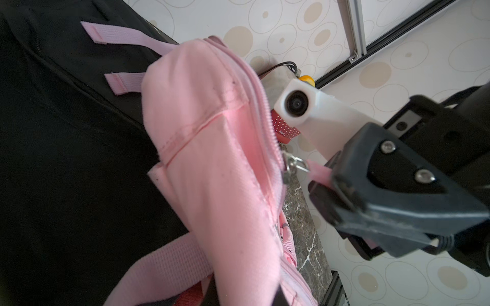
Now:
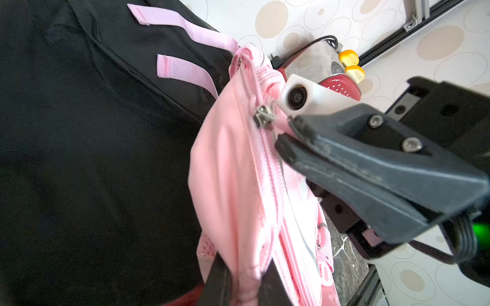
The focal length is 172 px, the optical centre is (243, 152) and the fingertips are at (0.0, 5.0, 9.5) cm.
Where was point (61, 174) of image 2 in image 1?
out of view
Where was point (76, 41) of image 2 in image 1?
[6, 51]
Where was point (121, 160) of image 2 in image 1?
[59, 188]
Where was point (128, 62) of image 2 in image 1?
[76, 77]
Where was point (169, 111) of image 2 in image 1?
[124, 130]
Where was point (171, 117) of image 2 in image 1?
[127, 136]
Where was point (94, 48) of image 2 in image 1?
[31, 60]
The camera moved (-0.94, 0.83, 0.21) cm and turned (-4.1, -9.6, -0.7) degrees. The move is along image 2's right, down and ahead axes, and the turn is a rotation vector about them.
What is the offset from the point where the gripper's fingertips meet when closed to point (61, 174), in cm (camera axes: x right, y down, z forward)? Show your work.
Same point in image 1: out of view, so can't triangulate
Depth ≈ 12.8 cm
Right of the camera = (x − centre x) × depth ÷ focal length = (61 − 243) × 12.8 ÷ 172 = -13.5 cm
Down from the camera = (y − centre y) × depth ÷ focal length = (174 − 152) × 12.8 ÷ 172 = 1.6 cm
From the fingertips = (right, down, depth) − fingertips = (-13.5, 1.6, 12.8) − (0.0, 5.0, 9.5) = (-13.5, -3.4, 3.3) cm
Between the fingers? no
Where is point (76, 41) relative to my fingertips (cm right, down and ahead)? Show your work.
Same point in image 1: (6, 51)
Lens distortion: small, but non-square pixels can throw off triangulation
Depth ≈ 16.8 cm
Right of the camera ≈ -16.4 cm
Down from the camera ≈ -10.2 cm
From the fingertips = (right, down, depth) − fingertips = (-16.4, -10.2, 16.8) − (0.0, 5.0, 9.5) = (-16.4, -15.2, 7.3) cm
Between the fingers? no
